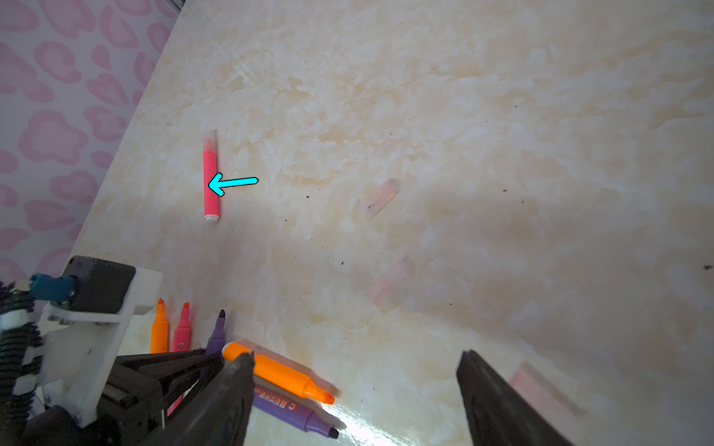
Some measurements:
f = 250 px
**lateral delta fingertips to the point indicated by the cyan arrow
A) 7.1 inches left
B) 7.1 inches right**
A

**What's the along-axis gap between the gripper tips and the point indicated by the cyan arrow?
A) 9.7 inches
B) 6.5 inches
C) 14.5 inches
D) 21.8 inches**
A

